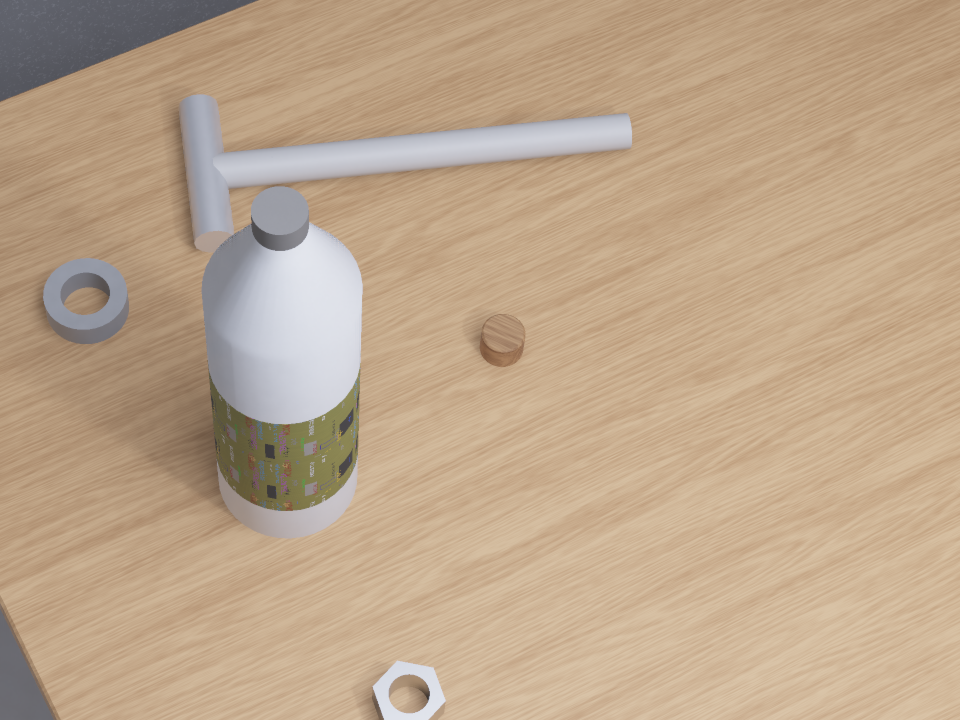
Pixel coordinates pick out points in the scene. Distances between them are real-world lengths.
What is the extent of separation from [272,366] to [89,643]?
26.0cm

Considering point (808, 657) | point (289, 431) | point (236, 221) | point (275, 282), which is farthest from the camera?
point (236, 221)

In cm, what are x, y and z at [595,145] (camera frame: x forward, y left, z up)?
(161.0, -7.9, 14.7)

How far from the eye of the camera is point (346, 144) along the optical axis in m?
1.59

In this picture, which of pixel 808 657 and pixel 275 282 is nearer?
pixel 275 282

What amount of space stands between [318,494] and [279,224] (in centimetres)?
26.0

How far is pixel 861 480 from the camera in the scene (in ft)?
4.97

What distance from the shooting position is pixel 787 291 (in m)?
1.58

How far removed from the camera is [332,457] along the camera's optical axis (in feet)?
4.59

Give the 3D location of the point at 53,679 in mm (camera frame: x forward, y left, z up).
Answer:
(1419, 257, -192)

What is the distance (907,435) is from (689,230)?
0.20 metres

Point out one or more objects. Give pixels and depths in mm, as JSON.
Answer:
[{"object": "cylinder", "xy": [502, 340], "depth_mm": 1526}]

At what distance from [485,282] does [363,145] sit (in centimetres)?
12.5

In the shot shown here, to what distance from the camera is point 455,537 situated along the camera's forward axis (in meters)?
1.48

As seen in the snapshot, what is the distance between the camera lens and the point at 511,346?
1524mm

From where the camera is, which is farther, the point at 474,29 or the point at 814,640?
the point at 474,29

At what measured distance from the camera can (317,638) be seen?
1.44 metres

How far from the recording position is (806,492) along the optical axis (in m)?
1.51
